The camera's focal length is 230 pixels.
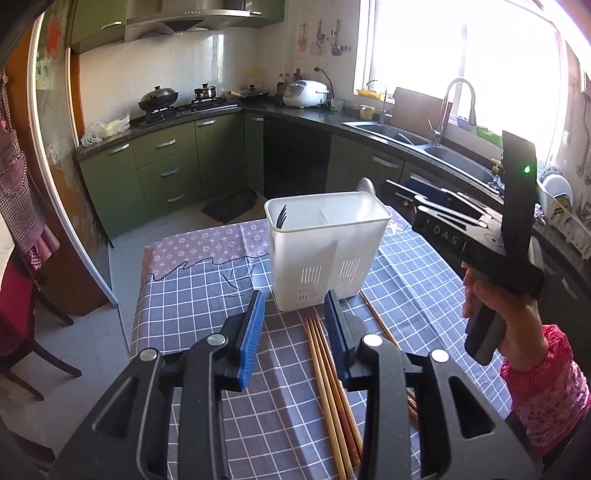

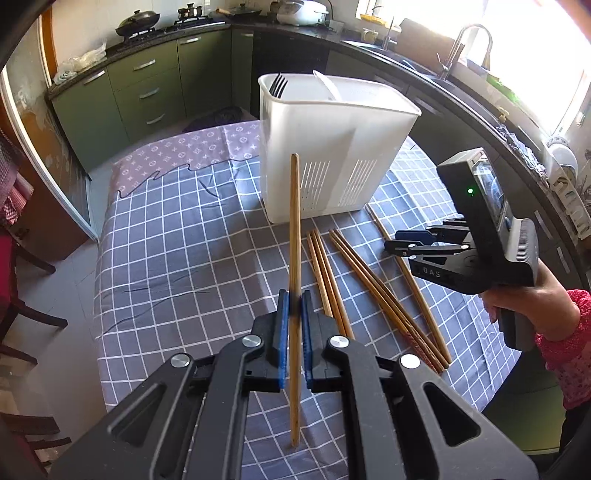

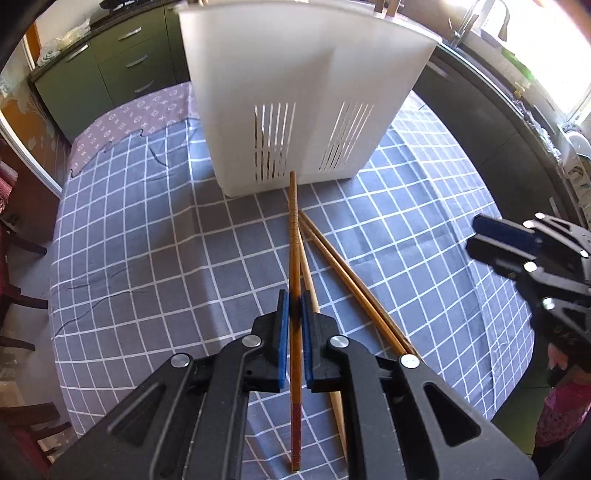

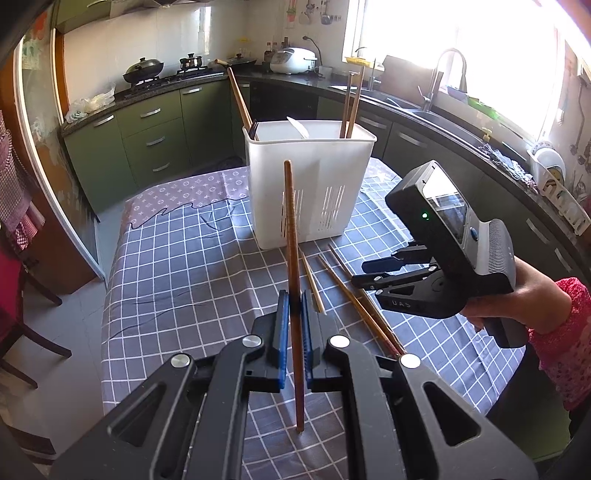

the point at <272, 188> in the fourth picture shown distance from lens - 23.9 centimetres
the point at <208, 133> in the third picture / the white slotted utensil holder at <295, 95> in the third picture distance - 5.6 centimetres
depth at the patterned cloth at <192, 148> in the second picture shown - 32.7 centimetres
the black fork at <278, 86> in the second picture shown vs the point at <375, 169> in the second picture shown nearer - The black fork at <278, 86> in the second picture shown
